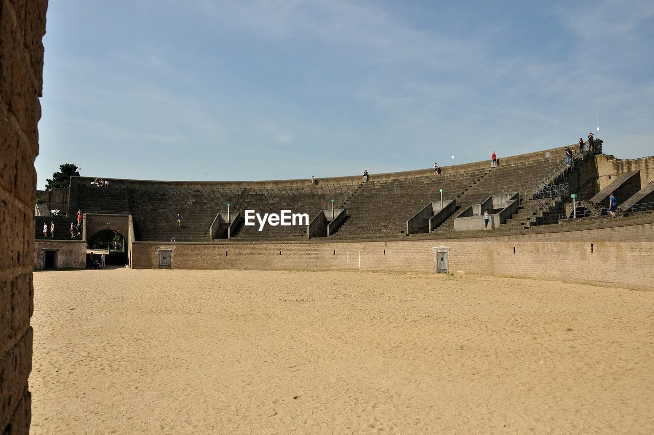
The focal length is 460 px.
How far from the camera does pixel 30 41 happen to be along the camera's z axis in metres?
2.19

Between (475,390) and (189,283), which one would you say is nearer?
(475,390)

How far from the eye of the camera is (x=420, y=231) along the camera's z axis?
98.5 feet

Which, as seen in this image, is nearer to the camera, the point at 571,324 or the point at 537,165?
the point at 571,324

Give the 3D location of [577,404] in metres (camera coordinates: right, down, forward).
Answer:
(3.67, 2.74, 6.80)

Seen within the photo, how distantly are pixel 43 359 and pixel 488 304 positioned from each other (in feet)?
39.9

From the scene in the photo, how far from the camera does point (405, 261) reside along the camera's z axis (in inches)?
1057

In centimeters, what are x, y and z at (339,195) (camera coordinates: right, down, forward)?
(102, -188, 3919)

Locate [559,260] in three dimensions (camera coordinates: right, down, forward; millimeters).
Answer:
(9958, 1847, 19828)

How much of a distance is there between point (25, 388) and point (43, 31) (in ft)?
6.16

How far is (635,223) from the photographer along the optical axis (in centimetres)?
1675

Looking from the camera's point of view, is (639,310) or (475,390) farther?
(639,310)

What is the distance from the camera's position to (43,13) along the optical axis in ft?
8.28

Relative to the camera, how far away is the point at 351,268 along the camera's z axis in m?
29.0

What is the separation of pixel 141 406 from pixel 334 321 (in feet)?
21.8

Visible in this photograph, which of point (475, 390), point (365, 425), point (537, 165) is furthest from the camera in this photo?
point (537, 165)

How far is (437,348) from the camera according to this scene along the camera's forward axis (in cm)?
987

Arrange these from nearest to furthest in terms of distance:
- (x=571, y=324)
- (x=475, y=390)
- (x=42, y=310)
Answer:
(x=475, y=390) → (x=571, y=324) → (x=42, y=310)

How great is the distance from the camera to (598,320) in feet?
39.4

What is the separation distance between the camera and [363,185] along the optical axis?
3944 centimetres

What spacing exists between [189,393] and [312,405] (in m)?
1.99

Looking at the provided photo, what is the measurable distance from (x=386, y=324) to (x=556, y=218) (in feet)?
54.3

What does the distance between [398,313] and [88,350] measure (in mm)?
8251
